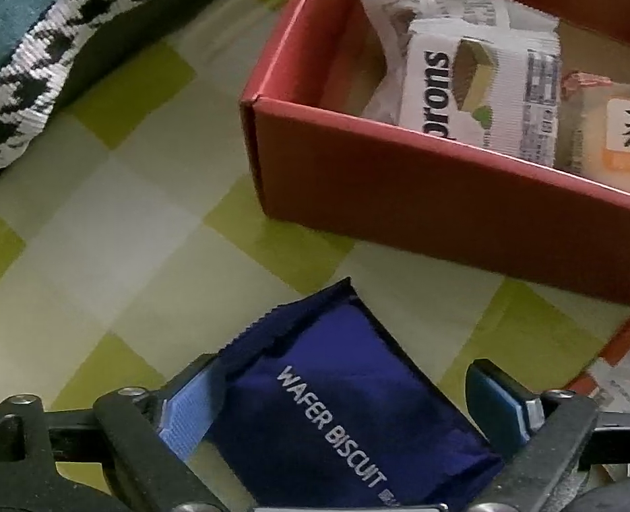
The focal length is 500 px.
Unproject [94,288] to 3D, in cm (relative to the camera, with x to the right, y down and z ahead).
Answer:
(-8.6, 1.2, 18.4)

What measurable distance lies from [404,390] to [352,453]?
2.8 centimetres

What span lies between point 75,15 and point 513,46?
152mm

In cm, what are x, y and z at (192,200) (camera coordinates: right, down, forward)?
(-4.9, -2.2, 19.7)

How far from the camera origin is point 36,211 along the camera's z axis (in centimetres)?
19.2

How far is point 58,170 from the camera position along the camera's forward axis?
7.83 inches

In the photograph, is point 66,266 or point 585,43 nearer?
point 66,266

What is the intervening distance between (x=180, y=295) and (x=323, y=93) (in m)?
0.104

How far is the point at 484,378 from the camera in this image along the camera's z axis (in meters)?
0.127

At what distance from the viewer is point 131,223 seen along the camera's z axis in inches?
7.61

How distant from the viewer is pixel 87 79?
20.1 cm

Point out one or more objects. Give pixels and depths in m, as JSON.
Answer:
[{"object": "dark blue wafer biscuit packet", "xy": [343, 403], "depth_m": 0.160}, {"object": "red box", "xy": [519, 228], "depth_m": 0.152}]

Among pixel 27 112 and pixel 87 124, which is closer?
pixel 27 112

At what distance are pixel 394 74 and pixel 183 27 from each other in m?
0.110

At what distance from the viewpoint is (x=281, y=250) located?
0.191 meters

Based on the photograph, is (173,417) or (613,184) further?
(613,184)

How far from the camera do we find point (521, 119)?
15.9 cm

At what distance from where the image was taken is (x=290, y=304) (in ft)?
0.576
